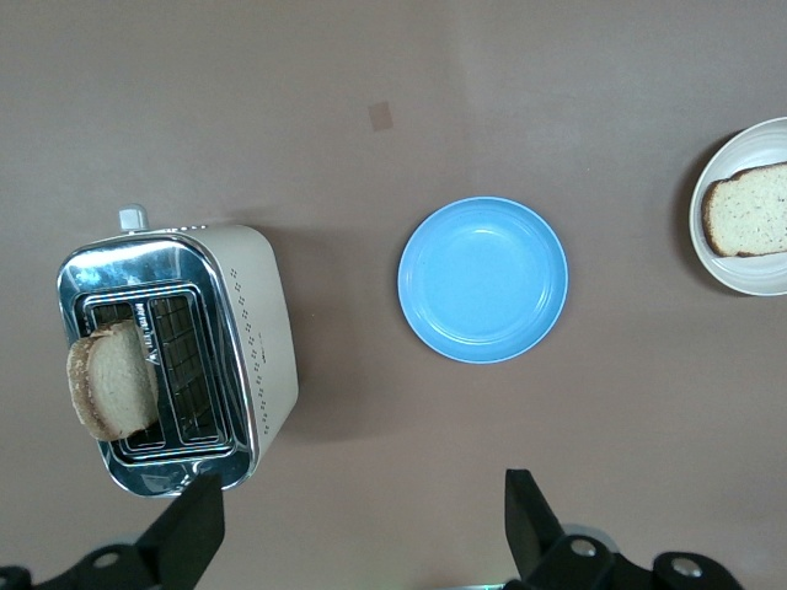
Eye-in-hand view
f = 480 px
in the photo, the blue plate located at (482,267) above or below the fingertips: above
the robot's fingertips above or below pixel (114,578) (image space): above
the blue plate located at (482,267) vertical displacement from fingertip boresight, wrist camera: 6.5 cm up
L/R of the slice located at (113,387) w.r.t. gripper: left
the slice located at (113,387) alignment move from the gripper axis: 23.4 cm to the left, then 3.4 cm down
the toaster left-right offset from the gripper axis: 16.0 cm to the left
